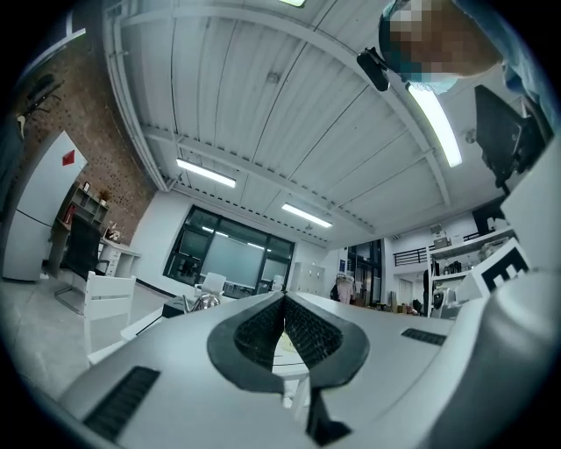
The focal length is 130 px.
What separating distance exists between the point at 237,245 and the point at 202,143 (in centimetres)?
278.1

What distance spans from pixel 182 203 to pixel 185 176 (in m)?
0.780

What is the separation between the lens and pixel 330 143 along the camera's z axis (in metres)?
1.526

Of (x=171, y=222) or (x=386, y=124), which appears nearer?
(x=386, y=124)

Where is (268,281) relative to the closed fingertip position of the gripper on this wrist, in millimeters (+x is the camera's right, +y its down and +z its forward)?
(-461, 1586, 3751)

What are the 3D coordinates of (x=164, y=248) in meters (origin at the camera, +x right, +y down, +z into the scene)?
(-3.014, 0.547, 2.694)

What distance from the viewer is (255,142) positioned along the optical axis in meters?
1.755

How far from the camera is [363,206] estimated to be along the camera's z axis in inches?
97.98

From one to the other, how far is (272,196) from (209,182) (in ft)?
5.310

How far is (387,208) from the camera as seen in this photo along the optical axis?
2315 mm

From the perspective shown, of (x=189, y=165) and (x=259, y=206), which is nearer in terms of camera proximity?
(x=189, y=165)

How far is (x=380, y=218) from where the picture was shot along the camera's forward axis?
105.43 inches

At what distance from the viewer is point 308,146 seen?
1646 mm

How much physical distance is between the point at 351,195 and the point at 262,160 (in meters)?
1.702

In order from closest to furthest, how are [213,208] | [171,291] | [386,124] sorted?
[386,124], [171,291], [213,208]

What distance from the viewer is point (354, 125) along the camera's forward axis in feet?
3.994

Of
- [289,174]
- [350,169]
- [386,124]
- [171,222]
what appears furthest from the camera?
[171,222]

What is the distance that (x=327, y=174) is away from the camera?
2020 millimetres

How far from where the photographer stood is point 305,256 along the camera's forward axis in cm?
429.2

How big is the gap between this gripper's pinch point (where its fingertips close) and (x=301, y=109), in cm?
178.1

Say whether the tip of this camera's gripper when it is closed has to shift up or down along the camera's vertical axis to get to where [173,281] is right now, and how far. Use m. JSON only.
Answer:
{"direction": "down", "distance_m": 1.320}

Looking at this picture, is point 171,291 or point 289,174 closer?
point 289,174

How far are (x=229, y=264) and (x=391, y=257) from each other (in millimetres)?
8810

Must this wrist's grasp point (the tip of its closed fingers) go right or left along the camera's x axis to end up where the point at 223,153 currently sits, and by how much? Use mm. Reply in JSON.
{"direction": "left", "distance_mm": 1000}

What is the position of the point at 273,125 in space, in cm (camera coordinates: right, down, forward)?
(-12.5, -130.4, 147.4)

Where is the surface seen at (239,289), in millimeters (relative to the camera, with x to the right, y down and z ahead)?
(-1227, 1761, 3435)

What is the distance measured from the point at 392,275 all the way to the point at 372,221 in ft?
20.737
